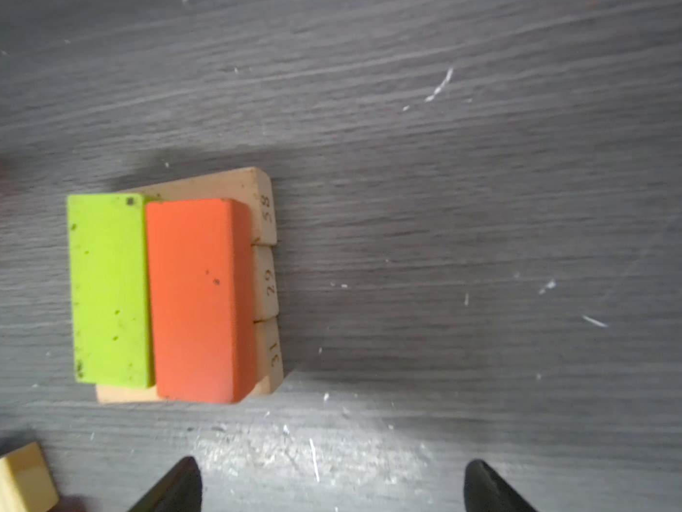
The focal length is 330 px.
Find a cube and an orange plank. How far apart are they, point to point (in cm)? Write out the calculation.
Cube: pixel (10, 487), depth ≈ 14.8 cm
Orange plank: pixel (198, 232), depth ≈ 10.2 cm
Difference in the image plane ≈ 14.6 cm
Depth difference = 14.8 - 10.2 = 4.6 cm
Straight-line distance = √(difference in the image plane² + depth difference²) = √(14.6² + 4.6²) = 15.3 cm
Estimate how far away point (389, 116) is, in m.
0.114
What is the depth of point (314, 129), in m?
0.119
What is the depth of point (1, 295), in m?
0.156
